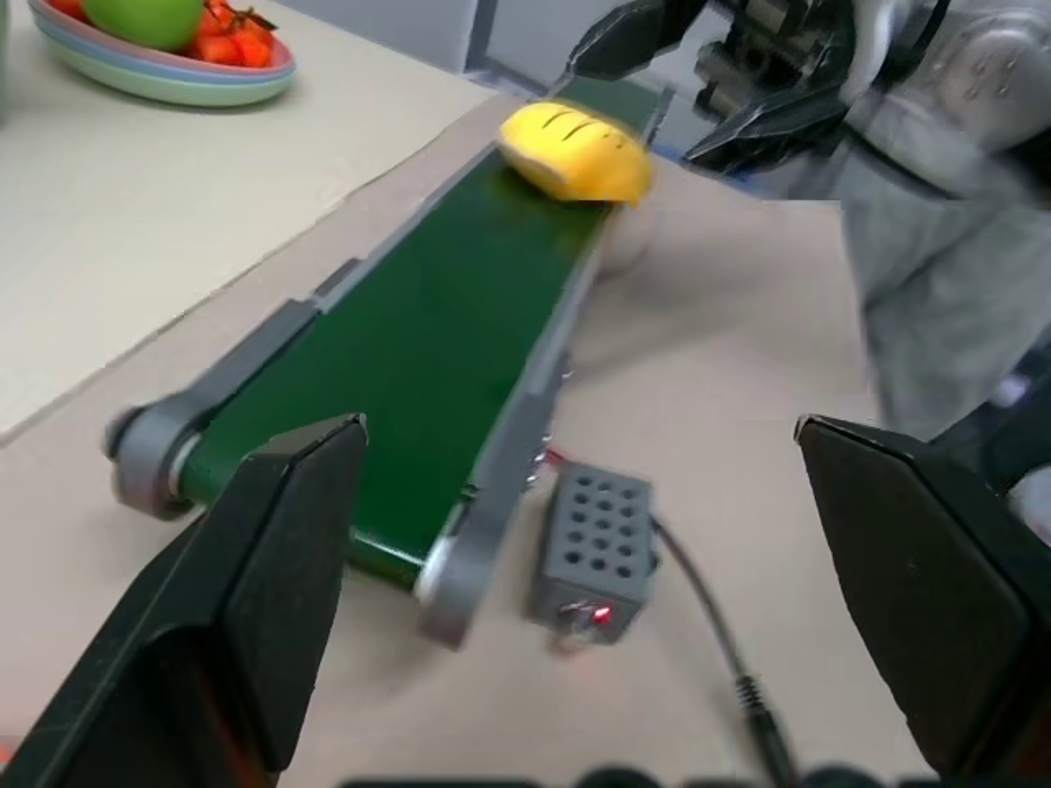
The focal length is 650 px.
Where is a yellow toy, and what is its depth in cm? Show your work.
Location: (573, 151)
Edge pixels: (501, 125), (650, 186)
Size in pixels = √((650 − 501)² + (186 − 125)²) = 161 px
Real size ≈ 8.4 cm
Depth = focal length × real size / size in pixels = 650 × 8.4 / 161 = 33.9 cm
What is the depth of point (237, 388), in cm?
19.9
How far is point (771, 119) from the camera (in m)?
0.246
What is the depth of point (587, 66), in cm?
29.4
